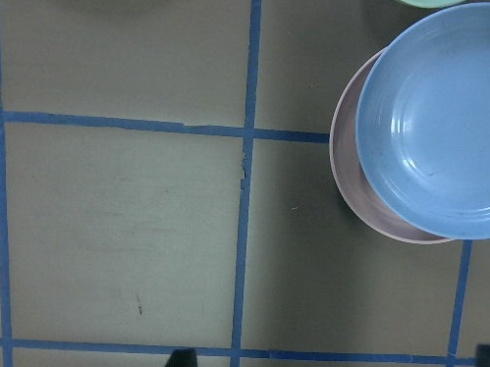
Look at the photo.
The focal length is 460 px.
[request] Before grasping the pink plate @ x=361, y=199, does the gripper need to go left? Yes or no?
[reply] No
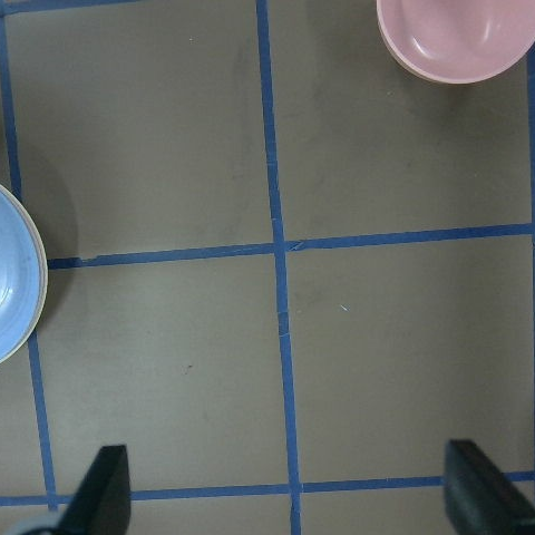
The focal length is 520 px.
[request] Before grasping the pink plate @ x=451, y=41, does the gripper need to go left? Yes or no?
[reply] No
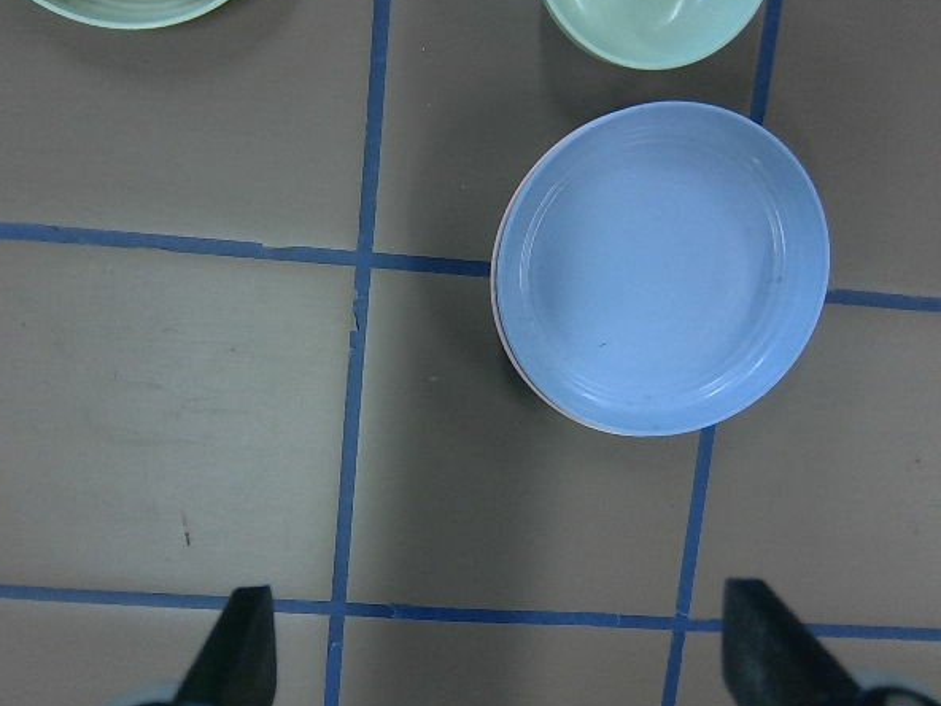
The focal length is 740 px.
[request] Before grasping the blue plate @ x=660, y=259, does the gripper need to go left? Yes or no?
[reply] No
